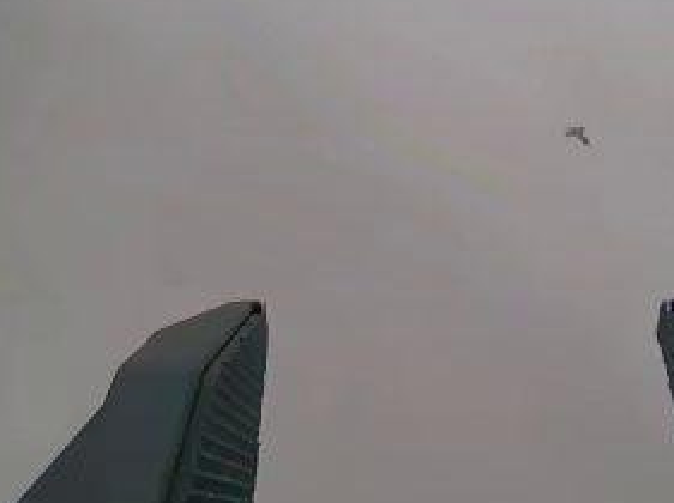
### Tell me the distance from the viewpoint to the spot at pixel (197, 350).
8.5 centimeters

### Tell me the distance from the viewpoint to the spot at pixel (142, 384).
7.8 centimeters

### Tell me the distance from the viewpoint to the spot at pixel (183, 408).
7.4 centimeters

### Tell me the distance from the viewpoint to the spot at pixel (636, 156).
24.0 centimeters

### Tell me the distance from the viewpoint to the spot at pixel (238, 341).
9.0 centimeters

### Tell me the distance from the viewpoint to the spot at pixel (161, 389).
7.7 centimeters

